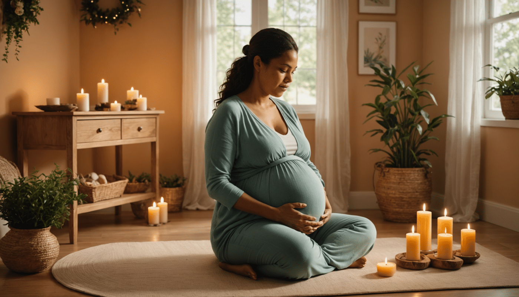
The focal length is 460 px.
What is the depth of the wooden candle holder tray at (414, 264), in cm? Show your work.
Edges: (395, 259), (430, 261)
Actual span ≈ 17.0 cm
Span in the image = √((430 - 395)² + (261 - 259)²) = 35 px
Distance from the camera = focal length · actual span / span in the image = 460 · 17.0 / 35 = 223.4 cm
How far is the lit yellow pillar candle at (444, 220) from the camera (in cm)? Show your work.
Edges: (444, 208), (444, 232)
Actual span ≈ 11.9 cm
Span in the image = 232 - 208 = 24 px
Distance from the camera = focal length · actual span / span in the image = 460 · 11.9 / 24 = 228.1 cm
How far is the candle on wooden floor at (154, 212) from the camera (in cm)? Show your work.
Edges: (153, 202), (153, 225)
Actual span ≈ 16.6 cm
Span in the image = 225 - 202 = 23 px
Distance from the camera = focal length · actual span / span in the image = 460 · 16.6 / 23 = 332.0 cm
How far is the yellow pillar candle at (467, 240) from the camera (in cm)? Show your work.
Edges: (468, 224), (467, 256)
Actual span ≈ 15.5 cm
Span in the image = √((468 - 467)² + (256 - 224)²) = 32 px
Distance from the camera = focal length · actual span / span in the image = 460 · 15.5 / 32 = 222.8 cm
